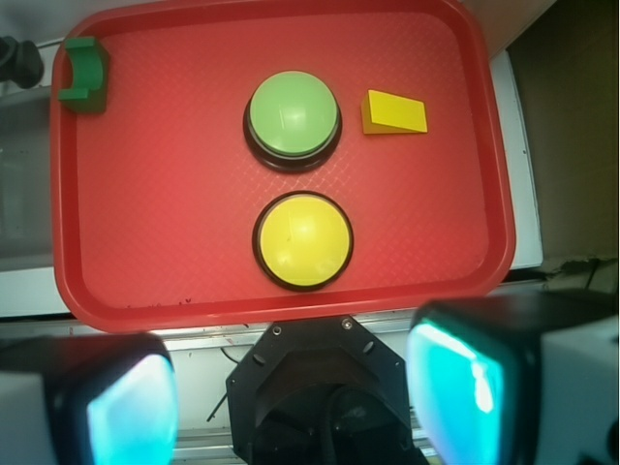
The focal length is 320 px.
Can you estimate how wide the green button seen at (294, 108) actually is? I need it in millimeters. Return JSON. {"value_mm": 71}
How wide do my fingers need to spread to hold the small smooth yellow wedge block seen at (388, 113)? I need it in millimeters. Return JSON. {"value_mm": 34}
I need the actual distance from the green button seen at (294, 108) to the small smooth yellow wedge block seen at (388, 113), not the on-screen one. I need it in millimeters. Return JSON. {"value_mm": 89}
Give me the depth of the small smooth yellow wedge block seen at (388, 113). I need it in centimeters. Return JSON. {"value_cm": 28.1}
